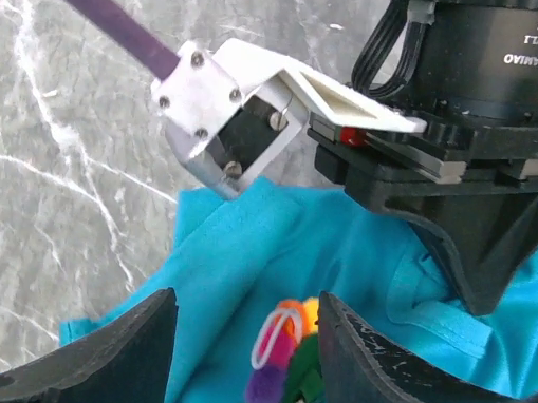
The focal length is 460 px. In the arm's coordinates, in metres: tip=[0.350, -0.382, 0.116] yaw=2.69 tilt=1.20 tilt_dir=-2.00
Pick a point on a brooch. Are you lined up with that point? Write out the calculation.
Brooch: at (284, 378)
Going straight down, the gripper lands at: (260, 335)
Gap right in the image ≈ 0.013 m
Gap up in the image ≈ -0.023 m
Image right, in the arm's axes = (cos(yaw), sin(yaw)) = (cos(2.69), sin(2.69)) = (-0.900, 0.436)
Image up, in the arm's axes = (-sin(yaw), cos(yaw)) = (-0.436, -0.900)
Move = gap right × image right + gap up × image up = 0.013 × (-0.900, 0.436) + (-0.023) × (-0.436, -0.900) = (-0.002, 0.026) m
Target = tip + move = (0.350, -0.382) + (-0.002, 0.026) = (0.348, -0.356) m
Distance to move = √((-0.002)² + 0.026²) = 0.026 m
Lined up (within 0.02 m)? 0.026 ≥ 0.02, so no
